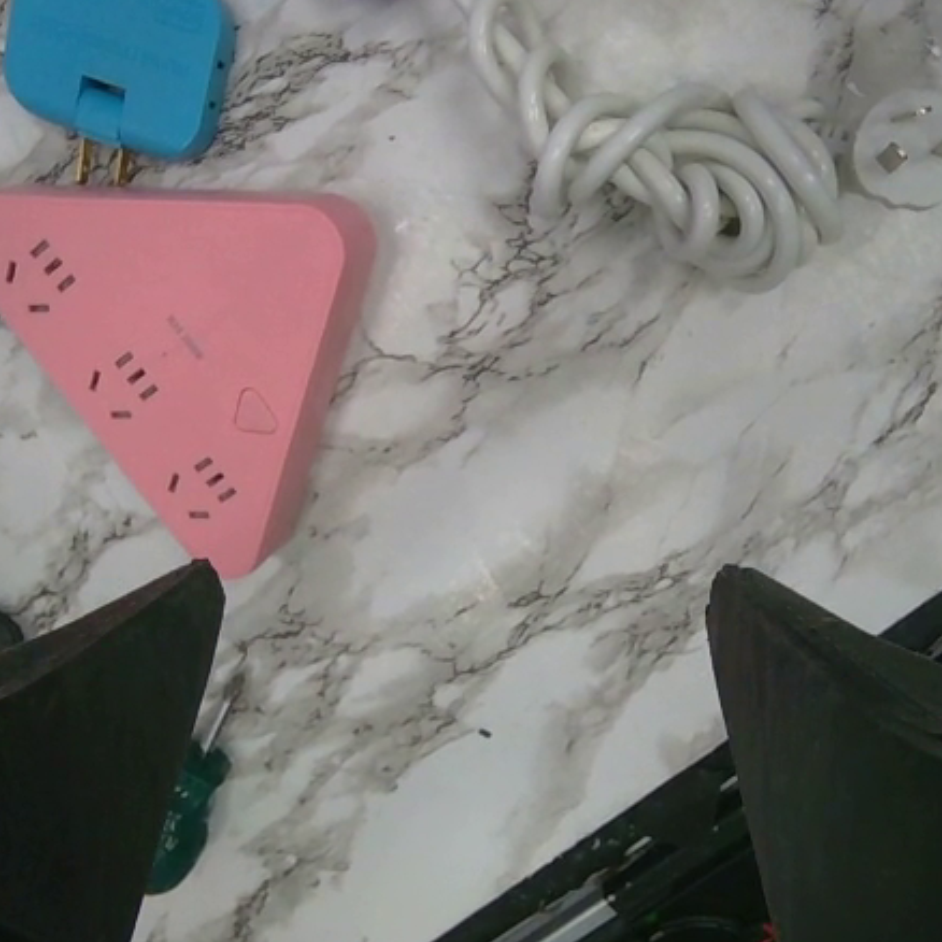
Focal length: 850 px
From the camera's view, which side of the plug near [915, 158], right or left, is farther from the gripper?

right

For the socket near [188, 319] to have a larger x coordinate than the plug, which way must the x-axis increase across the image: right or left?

left

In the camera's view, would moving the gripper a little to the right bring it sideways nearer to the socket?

no

